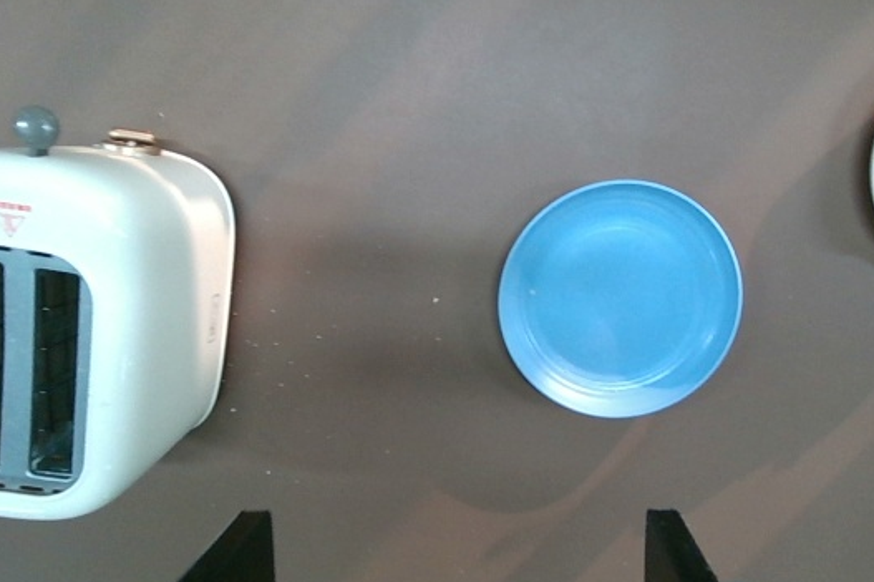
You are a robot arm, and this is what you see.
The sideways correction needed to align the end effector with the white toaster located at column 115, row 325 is 0.214 m to the left.
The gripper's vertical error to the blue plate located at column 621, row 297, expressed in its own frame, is 0.016 m up.
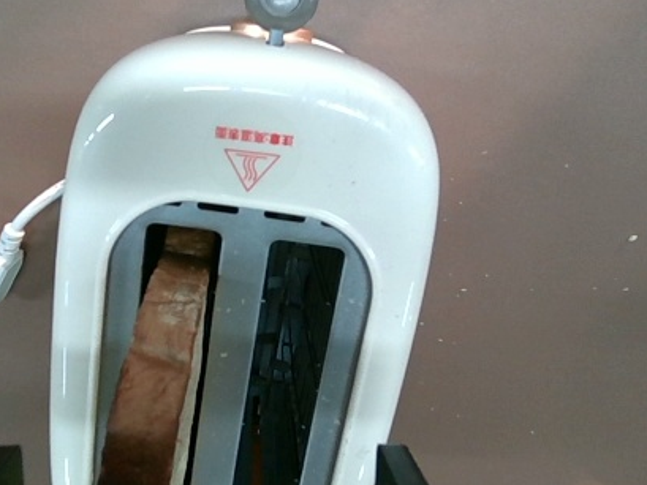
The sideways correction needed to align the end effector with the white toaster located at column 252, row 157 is 0.014 m to the right.
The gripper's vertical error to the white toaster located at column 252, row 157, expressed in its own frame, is 0.082 m up.
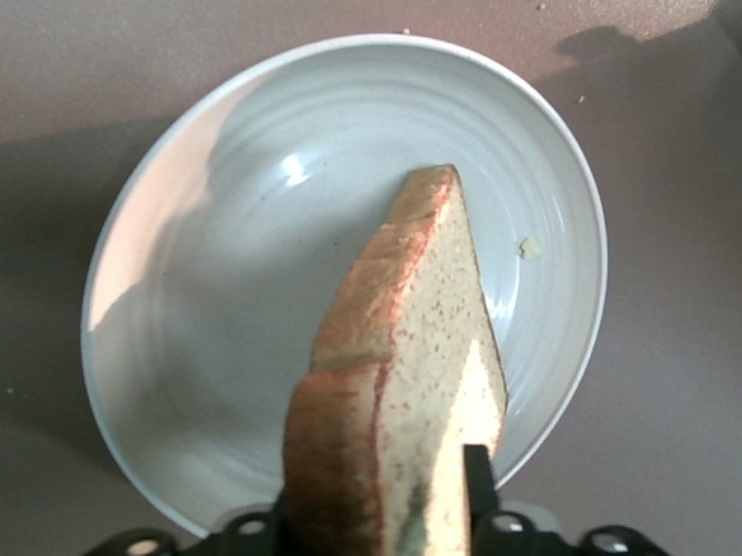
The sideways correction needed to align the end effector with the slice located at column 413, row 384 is 0.006 m to the right.
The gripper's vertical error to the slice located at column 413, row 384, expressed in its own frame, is 0.037 m up.
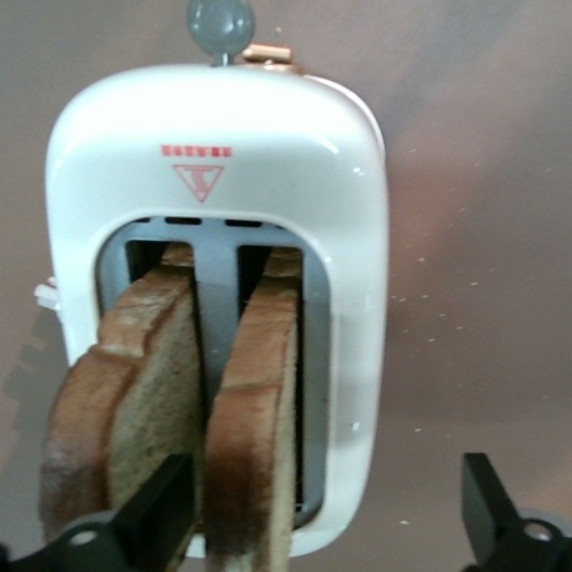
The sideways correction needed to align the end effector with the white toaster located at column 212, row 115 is 0.039 m to the left.
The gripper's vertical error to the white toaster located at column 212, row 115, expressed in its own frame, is 0.118 m up.
